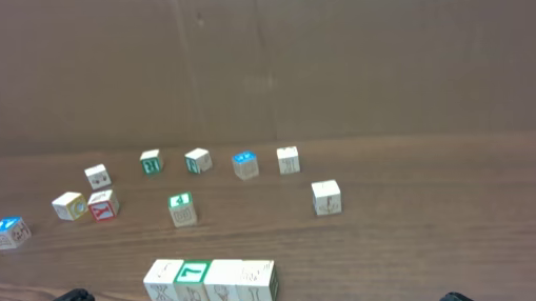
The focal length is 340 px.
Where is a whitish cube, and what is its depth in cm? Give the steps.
Pixel: (221, 279)
Edges: (204, 282), (237, 282)
Apparent size = 237 - 204 = 33 px
Real size ≈ 2.9 cm
Distance from the camera = focal length * real size / apparent size = 340 * 2.9 / 33 = 29.9 cm
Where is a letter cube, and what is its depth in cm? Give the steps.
Pixel: (8, 233)
Edges: (1, 221), (19, 246)
Apparent size = sqrt((19 - 1)^2 + (246 - 221)^2) = 31 px
Real size ≈ 4.0 cm
Distance from the camera = focal length * real size / apparent size = 340 * 4.0 / 31 = 43.9 cm
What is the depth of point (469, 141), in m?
0.518
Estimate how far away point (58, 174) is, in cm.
65.4
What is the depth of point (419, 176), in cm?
45.2
